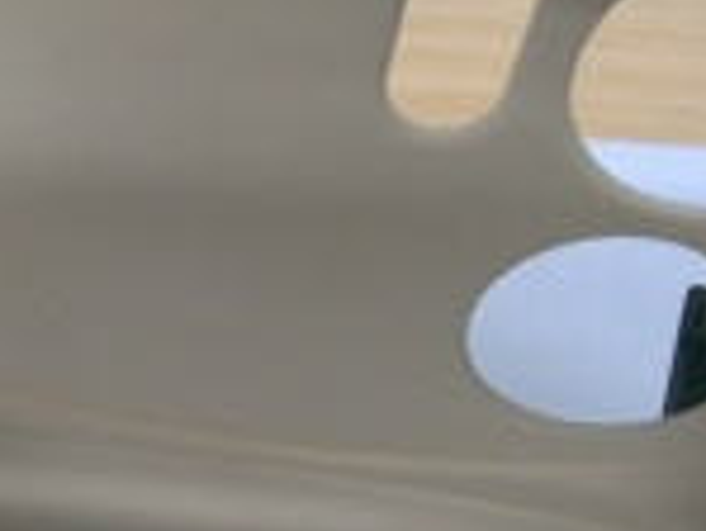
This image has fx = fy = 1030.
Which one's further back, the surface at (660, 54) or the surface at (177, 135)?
surface at (660, 54)
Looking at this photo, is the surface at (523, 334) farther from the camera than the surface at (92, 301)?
Yes.
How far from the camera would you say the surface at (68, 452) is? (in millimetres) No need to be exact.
75
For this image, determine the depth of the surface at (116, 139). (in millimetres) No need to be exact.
61
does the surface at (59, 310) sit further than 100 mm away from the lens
No.
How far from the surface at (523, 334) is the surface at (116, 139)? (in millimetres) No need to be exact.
187
